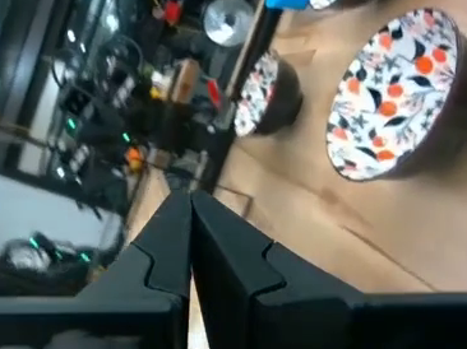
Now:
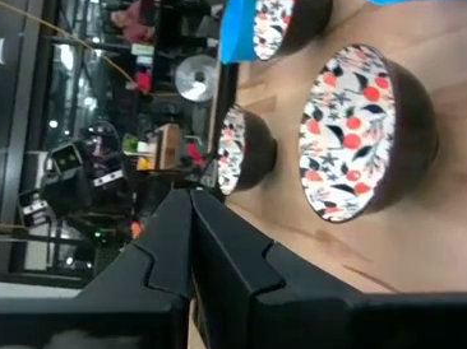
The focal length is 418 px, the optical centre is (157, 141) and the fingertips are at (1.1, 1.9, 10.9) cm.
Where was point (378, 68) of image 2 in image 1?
[441, 38]
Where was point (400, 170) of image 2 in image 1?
[434, 145]
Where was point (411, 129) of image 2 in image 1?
[460, 107]
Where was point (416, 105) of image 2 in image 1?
out of view
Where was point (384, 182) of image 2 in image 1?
[412, 154]
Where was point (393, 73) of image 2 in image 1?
[461, 45]
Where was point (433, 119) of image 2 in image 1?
out of view
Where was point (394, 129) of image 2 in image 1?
[440, 104]
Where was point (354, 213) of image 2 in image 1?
[371, 176]
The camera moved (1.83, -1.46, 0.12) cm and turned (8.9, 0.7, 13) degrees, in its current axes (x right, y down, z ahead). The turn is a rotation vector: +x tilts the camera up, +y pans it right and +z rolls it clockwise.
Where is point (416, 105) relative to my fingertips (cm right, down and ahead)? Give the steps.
Same point in image 1: out of view, so can't triangulate
Depth by eye ≈ 23.5 cm
Right of the camera = (x − centre x) × depth / focal length = (416 − 157) × 23.5 / 418 = 14.6 cm
Down from the camera = (y − centre y) × depth / focal length = (105 − 141) × 23.5 / 418 = -2.0 cm
Offset = (right, down, depth) − fingertips = (14.6, -2.0, 23.5) − (1.1, 1.9, 10.9) = (13.5, -3.9, 12.6) cm
Between the fingers? no
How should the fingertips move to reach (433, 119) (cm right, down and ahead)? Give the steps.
Same point in image 1: out of view, so can't triangulate
Depth by eye ≈ 24.7 cm
Right of the camera ≈ 16.5 cm
Down from the camera ≈ -1.3 cm
Offset = (right, down, depth) − fingertips = (16.5, -1.3, 24.7) − (1.1, 1.9, 10.9) = (15.4, -3.2, 13.8) cm
Between the fingers? no
